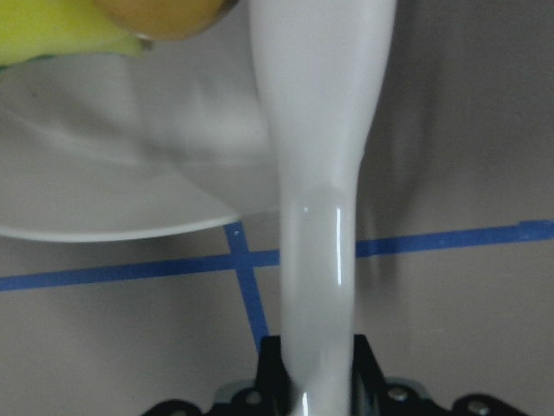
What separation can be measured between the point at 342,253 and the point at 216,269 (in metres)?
0.112

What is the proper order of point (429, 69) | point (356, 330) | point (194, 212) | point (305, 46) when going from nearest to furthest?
point (305, 46), point (429, 69), point (194, 212), point (356, 330)

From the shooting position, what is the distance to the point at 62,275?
0.233 metres

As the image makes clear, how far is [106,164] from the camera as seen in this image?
181mm

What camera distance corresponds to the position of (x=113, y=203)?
0.186 meters

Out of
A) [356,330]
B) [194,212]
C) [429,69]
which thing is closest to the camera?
[429,69]

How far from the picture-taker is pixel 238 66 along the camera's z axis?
15.9 cm

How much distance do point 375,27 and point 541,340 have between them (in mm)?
205

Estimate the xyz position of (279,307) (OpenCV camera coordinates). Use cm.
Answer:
(0.2, 5.5, 23.0)

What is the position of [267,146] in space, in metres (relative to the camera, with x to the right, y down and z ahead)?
(-0.004, -0.026, 0.173)

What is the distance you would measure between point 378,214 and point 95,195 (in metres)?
0.129

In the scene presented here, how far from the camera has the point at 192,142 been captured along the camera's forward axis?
0.574 ft

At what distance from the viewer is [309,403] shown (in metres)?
0.128

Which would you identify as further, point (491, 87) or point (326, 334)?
point (491, 87)

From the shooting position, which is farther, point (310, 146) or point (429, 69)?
point (429, 69)

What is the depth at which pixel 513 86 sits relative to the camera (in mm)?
165

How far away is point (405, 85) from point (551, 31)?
0.185 feet

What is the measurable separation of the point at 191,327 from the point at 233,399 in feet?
0.451

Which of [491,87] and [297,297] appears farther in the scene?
[491,87]

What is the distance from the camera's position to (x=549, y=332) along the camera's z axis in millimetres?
222

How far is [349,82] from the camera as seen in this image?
0.114 m

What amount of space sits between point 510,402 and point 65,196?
10.78 inches

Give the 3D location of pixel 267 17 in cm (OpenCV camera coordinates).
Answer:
(-0.3, -5.0, 10.9)
